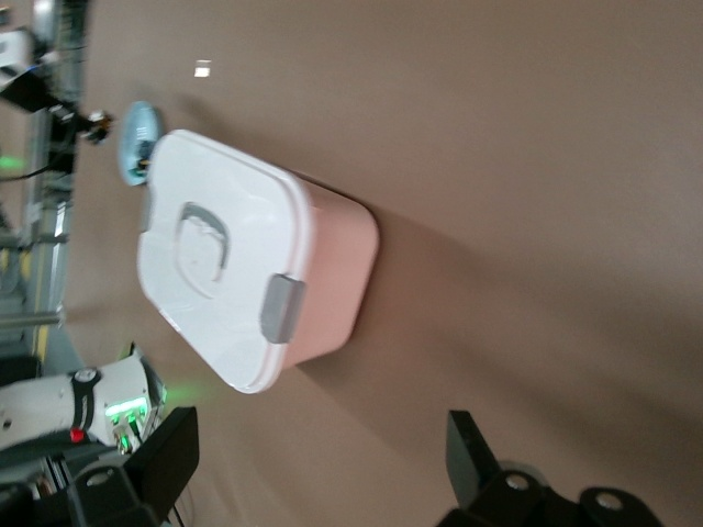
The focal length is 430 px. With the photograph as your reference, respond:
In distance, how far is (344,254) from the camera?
0.454 meters

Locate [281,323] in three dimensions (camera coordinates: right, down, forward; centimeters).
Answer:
(-6.9, 5.5, 40.4)

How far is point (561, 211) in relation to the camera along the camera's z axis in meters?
0.376

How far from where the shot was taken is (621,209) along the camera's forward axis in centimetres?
34.6

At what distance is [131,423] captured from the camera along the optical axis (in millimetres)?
934

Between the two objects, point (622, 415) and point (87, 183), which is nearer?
point (622, 415)

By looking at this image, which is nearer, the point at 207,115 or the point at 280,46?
the point at 280,46

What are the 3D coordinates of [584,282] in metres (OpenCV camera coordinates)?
(0.199, 0.015, 0.364)

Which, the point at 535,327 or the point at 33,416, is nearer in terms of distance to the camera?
the point at 535,327

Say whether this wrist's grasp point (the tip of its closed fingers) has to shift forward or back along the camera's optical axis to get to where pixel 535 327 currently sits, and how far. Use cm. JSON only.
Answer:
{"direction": "forward", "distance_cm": 22.8}

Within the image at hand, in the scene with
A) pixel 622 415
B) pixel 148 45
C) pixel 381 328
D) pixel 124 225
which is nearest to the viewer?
pixel 622 415

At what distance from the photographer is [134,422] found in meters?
0.938

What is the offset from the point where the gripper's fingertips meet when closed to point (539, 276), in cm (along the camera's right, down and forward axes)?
(18.1, -5.0, 22.5)

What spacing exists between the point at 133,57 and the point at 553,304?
108.5cm

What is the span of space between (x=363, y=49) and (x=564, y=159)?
0.293 m

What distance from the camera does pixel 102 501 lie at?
0.323 ft

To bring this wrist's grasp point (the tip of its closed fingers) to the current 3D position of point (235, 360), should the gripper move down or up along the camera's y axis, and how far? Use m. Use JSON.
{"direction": "down", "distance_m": 0.042}

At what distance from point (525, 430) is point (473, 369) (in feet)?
0.238

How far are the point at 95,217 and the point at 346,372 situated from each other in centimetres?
100.1

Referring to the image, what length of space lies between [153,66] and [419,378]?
894mm

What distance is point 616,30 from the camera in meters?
0.347

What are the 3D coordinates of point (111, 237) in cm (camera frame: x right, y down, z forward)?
(-63.6, -7.2, 110.6)

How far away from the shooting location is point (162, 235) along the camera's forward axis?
567mm

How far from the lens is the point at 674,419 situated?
0.323m

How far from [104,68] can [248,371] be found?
1.105 metres

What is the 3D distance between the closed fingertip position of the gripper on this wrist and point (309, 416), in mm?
464

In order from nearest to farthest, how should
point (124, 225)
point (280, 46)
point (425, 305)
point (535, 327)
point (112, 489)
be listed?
point (112, 489) → point (535, 327) → point (425, 305) → point (280, 46) → point (124, 225)
